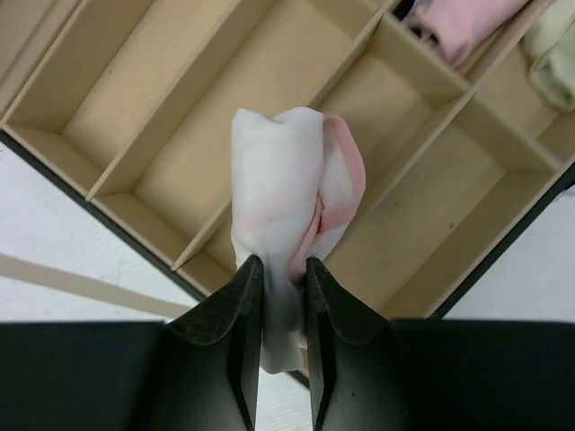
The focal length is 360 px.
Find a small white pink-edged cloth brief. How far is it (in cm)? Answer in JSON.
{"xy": [298, 172], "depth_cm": 13.1}
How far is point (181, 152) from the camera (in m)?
0.217
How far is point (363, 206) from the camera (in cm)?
19.2
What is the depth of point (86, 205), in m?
0.186
